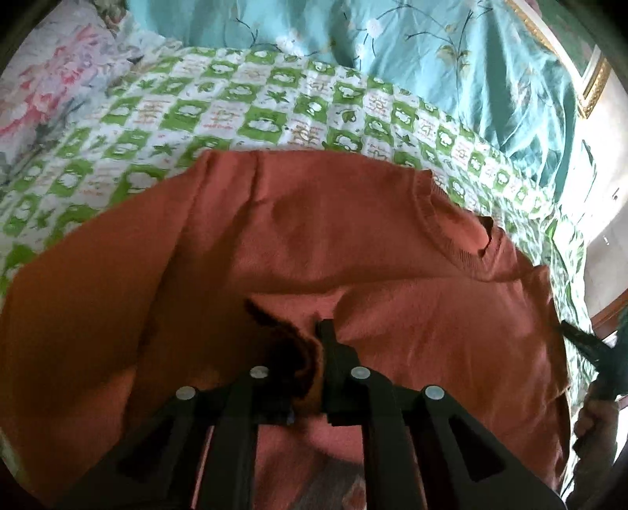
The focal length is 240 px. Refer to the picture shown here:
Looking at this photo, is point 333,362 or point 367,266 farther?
point 367,266

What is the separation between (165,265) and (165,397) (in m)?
0.066

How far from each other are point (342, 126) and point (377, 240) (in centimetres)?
13.3

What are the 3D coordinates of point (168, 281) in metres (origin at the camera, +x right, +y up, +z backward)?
(-0.073, -0.009, -0.110)

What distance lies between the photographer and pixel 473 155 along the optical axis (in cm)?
29.8

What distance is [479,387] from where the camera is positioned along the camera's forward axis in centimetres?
13.8

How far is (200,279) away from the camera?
119 mm

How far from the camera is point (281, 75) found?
221 mm

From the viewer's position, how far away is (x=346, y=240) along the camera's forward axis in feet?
0.546

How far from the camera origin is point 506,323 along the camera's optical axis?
0.635 ft

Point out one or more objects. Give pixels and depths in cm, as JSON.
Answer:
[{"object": "sweater", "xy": [314, 235], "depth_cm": 15.8}]

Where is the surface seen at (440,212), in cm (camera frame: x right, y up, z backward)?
(13.7, 5.5, -22.5)

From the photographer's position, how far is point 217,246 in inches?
5.23

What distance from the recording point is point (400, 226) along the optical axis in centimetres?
19.5

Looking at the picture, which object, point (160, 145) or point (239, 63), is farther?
point (239, 63)

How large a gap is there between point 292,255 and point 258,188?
0.179 feet

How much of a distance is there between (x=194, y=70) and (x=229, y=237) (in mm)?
236

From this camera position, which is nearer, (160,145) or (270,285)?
(270,285)
